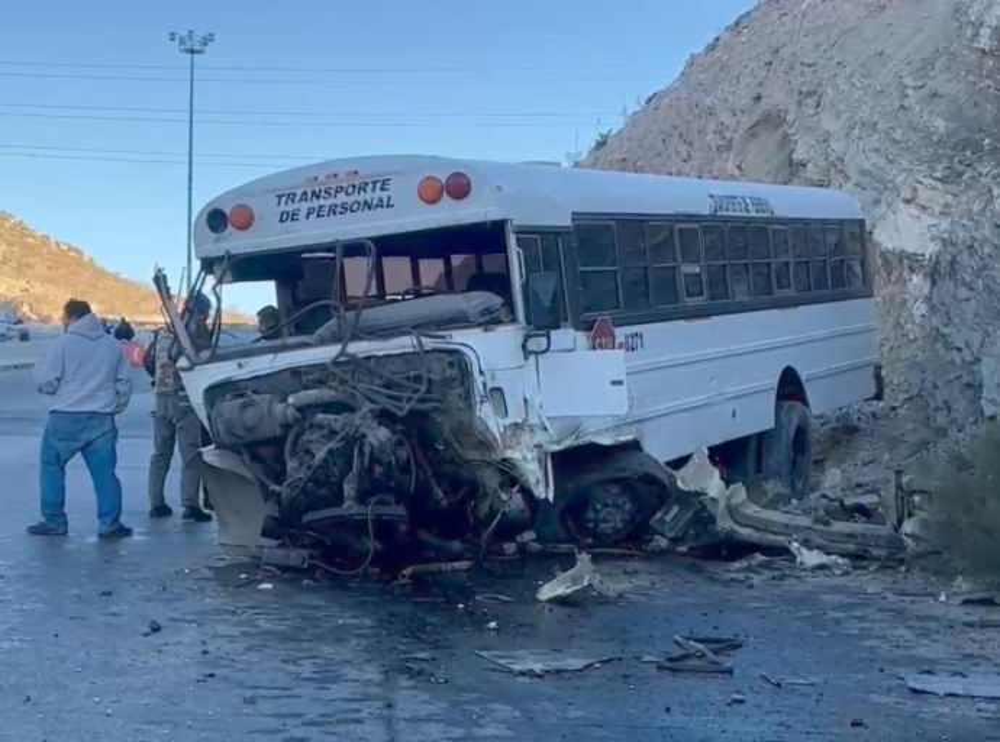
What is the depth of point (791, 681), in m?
8.367
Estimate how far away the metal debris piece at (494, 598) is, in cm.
1067.2
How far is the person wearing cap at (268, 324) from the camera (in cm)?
1207.8
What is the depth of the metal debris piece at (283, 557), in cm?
1151.6
